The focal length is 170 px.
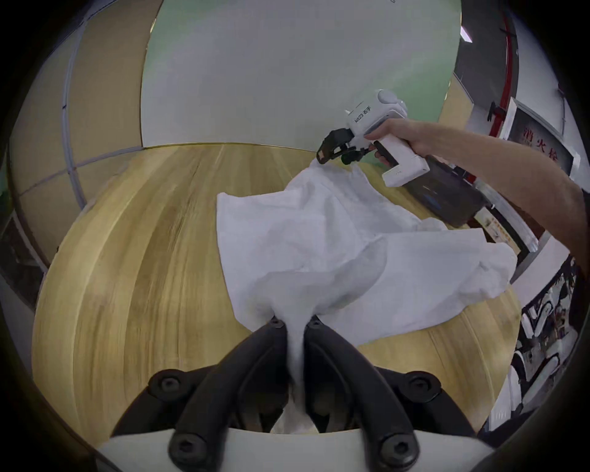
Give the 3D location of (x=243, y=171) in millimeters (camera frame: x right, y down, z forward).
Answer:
(-107, -136, 338)

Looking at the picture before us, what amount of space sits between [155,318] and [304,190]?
10.56 inches

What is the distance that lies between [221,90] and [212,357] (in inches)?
22.18

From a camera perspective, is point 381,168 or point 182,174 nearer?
point 182,174

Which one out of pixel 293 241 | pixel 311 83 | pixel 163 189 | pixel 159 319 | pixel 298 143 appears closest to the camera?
pixel 159 319

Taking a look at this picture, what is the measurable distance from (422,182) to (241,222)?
524 millimetres

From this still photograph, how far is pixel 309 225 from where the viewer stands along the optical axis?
0.227 meters

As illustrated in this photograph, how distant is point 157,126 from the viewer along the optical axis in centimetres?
34.0

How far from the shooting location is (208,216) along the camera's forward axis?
0.220 metres

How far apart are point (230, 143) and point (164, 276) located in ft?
1.495

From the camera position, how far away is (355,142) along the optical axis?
1.002ft

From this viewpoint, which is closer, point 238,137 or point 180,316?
point 180,316

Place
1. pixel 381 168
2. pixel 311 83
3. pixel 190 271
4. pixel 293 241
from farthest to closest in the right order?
pixel 381 168 > pixel 311 83 > pixel 293 241 > pixel 190 271

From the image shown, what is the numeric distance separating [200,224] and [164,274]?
0.083 meters

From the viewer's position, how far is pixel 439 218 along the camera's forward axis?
0.422 m

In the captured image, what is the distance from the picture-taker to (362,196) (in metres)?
0.341

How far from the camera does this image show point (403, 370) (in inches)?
4.75

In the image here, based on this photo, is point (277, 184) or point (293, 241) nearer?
point (293, 241)

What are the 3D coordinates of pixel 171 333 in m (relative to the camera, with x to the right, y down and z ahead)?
(-0.104, 0.081, 0.109)

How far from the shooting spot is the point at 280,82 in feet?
1.199

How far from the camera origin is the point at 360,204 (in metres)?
0.320

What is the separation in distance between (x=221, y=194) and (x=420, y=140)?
318mm

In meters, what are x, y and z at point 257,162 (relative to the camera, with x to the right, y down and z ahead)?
(-0.089, -0.179, 0.390)
